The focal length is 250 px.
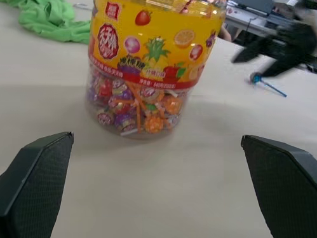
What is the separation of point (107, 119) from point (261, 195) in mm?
234

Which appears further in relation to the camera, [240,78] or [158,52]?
[240,78]

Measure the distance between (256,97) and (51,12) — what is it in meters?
0.444

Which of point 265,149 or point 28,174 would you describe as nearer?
point 28,174

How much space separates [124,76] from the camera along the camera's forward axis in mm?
253

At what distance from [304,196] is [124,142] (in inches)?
9.13

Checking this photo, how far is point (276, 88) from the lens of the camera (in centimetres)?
56.4

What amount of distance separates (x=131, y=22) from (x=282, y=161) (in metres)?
0.185

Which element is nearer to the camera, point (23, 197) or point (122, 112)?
point (23, 197)

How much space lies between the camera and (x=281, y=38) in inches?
14.50

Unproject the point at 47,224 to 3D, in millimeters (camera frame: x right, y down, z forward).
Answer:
(-33, 32, 72)

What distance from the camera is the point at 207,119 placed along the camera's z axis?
1.236 feet

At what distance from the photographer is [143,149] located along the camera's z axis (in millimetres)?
285

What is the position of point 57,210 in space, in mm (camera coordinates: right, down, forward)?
(-34, 30, 80)

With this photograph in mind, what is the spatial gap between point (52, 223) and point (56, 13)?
529mm

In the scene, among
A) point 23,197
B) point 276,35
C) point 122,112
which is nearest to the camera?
point 23,197

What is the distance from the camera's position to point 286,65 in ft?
1.208

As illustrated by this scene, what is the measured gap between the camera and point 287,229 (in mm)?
73

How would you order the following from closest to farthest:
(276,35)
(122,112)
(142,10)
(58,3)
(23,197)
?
(23,197)
(142,10)
(122,112)
(276,35)
(58,3)

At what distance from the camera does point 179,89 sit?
258 mm

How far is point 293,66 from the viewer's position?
365 mm

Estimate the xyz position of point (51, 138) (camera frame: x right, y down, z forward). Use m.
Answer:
(-0.039, 0.007, 0.088)

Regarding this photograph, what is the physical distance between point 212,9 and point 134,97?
11.3cm
